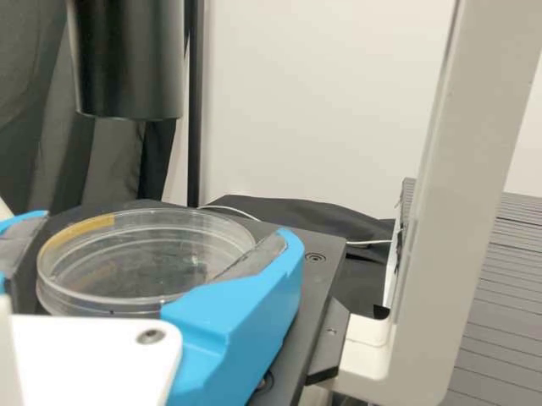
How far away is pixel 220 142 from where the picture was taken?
3.261 ft

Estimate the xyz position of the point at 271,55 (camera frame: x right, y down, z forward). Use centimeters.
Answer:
(0.2, -33.4, 86.9)

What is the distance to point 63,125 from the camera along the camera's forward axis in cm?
81.8

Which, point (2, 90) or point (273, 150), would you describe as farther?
point (273, 150)

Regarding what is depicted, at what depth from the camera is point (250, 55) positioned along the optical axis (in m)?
0.885

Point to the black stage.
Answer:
[326,263]

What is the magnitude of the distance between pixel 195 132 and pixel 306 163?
29.5 cm

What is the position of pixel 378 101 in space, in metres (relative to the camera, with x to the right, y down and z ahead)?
(0.235, -0.221, 0.833)

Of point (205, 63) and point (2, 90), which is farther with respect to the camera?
point (205, 63)

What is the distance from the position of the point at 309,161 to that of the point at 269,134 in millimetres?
120

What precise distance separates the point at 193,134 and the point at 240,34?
10.34 inches

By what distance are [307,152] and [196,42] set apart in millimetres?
366

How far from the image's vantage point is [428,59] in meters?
0.776

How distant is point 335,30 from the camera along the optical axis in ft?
2.652

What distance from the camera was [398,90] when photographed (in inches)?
32.04

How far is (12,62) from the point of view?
67.4 cm

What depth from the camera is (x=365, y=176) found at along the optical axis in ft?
2.962

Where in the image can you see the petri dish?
(139, 258)
